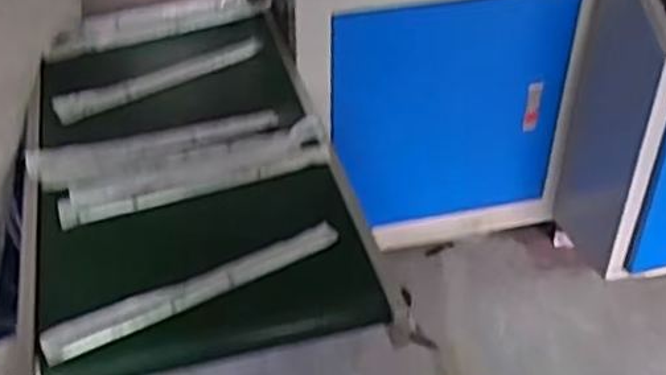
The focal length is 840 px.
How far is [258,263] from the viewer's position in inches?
31.95

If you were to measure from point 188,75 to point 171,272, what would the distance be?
303mm

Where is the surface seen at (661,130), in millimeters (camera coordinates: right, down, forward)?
(429, -75, 1102)

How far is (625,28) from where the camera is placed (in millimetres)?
1194

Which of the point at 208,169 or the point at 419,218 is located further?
the point at 419,218

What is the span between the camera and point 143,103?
1.042m

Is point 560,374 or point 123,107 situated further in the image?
point 560,374

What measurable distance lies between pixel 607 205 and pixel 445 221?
286 millimetres

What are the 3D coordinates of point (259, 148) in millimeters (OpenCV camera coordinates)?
(-82, -44, 947)

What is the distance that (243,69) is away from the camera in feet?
3.673

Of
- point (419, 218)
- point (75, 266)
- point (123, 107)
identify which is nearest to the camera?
point (75, 266)

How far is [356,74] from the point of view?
117.4 centimetres

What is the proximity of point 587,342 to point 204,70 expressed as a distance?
74.0cm

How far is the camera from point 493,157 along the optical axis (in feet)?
4.265

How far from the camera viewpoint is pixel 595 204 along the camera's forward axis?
140.6 centimetres

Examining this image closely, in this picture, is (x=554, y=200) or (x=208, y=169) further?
(x=554, y=200)

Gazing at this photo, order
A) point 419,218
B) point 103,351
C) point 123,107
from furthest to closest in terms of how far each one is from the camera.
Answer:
point 419,218 → point 123,107 → point 103,351

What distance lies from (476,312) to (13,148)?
78.0cm

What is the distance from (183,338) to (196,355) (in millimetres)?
21

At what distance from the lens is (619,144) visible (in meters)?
1.340

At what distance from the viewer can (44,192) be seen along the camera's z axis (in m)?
0.935

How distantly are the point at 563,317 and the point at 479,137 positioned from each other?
13.53 inches

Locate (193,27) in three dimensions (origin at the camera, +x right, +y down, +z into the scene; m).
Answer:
(-0.199, -0.229, 1.205)
